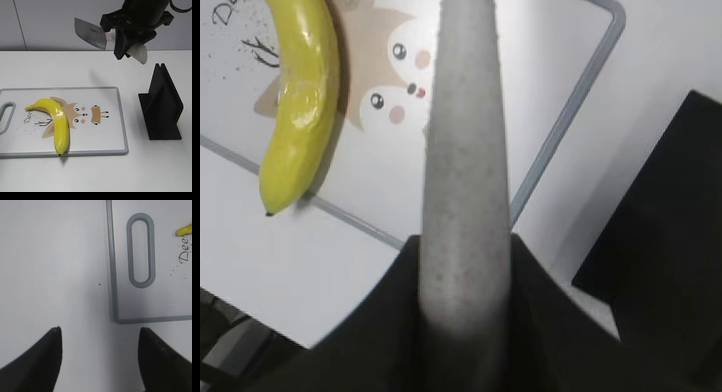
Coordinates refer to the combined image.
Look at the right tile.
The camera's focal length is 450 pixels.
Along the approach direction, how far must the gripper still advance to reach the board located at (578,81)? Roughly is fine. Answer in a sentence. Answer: To be level with the board located at (578,81), the gripper must still advance 0.19 meters.
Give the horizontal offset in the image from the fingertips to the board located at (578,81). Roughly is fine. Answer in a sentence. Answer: Measured left/right from the fingertips, the board located at (578,81) sits 0.08 meters to the right.
